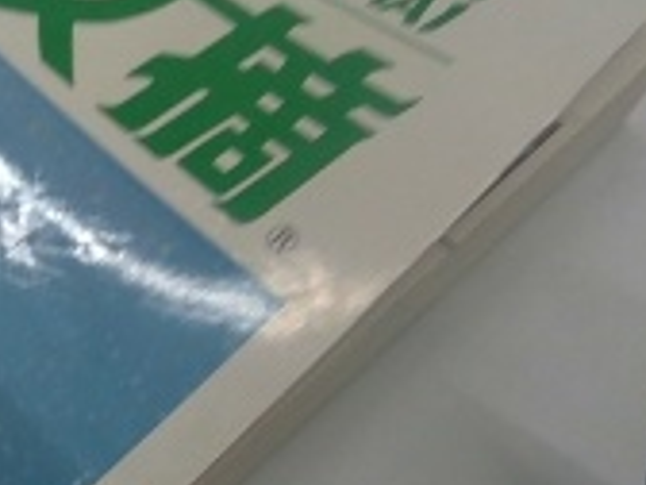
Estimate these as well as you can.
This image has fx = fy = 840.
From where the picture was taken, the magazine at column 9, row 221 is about 4.1 inches away.
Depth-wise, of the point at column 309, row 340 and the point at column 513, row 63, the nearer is the point at column 309, row 340.
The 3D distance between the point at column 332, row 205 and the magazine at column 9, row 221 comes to 1.6 inches.
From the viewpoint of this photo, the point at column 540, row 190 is 5.0 inches away.
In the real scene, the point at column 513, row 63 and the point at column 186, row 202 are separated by 1.9 inches, point to point.
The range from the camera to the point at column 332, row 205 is 4.2 inches.
